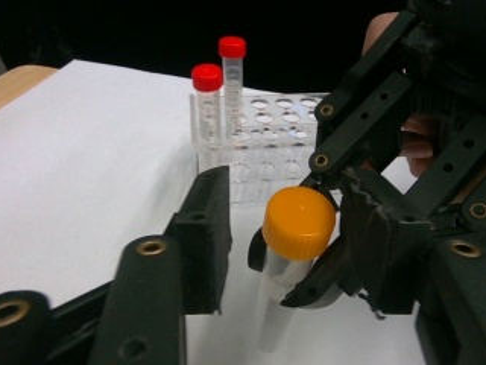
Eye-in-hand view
### If a cover slid in from the right edge of the image, would the red cap @ column 205, row 72 be hidden before or after the orange cap @ column 298, row 227?
after

### After the red cap @ column 205, row 72 and the orange cap @ column 298, row 227 trade places, the orange cap @ column 298, row 227 ends up on which side of where it started in the image, right or left?
left

### To make 'the red cap @ column 205, row 72 is ___ the camera than the orange cap @ column 298, row 227' false, which would you put in the blank, farther from or closer to?
closer to

